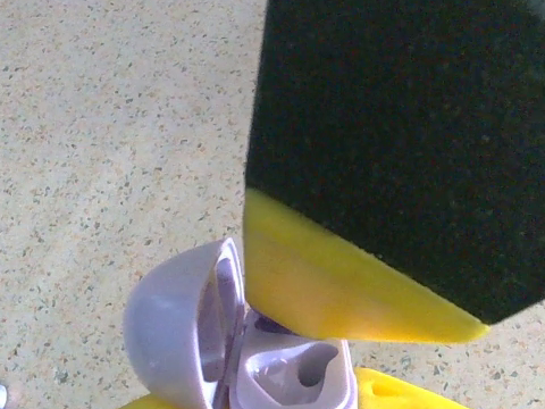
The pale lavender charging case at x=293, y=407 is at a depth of 0.06 meters.
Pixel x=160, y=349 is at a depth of 0.06 meters.
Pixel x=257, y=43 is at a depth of 0.28 meters.
